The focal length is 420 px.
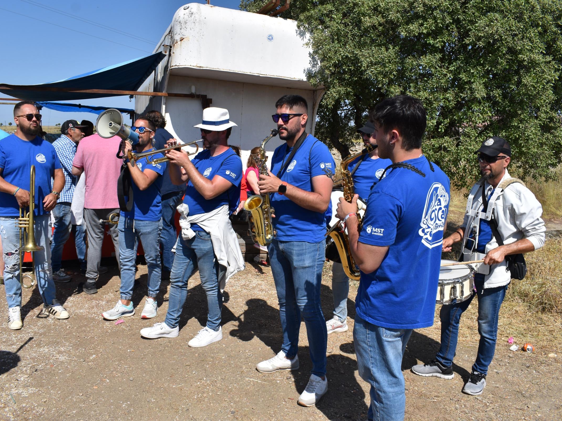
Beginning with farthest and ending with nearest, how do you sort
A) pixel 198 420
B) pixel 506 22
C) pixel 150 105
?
1. pixel 150 105
2. pixel 506 22
3. pixel 198 420

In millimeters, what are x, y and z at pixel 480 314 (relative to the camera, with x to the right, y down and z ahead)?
(1641, 856, 3439)

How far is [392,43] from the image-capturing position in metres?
6.93

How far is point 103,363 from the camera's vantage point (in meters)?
3.74

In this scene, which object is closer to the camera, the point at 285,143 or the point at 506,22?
the point at 285,143

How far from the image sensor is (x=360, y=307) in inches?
89.6

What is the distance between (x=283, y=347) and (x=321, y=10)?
6098 millimetres

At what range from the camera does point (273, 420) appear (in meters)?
3.07

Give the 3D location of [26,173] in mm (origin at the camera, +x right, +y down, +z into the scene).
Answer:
(-2575, -374, 4239)

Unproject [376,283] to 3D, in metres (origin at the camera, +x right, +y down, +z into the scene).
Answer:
(0.50, 0.38, 2.19)

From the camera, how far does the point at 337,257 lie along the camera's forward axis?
12.4 feet

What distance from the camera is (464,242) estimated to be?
354 cm

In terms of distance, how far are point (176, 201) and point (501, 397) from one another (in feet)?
14.4

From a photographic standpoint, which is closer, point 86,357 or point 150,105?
point 86,357

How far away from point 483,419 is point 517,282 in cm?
307

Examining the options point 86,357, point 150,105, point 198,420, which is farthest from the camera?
point 150,105

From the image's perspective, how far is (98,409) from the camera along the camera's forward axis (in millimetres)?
3088

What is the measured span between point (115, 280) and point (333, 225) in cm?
396

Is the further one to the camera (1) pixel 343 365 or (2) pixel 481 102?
(2) pixel 481 102

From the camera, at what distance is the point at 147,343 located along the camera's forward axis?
4123 mm

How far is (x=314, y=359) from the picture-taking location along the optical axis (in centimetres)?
330

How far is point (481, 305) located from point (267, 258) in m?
4.00

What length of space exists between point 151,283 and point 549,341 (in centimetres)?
438
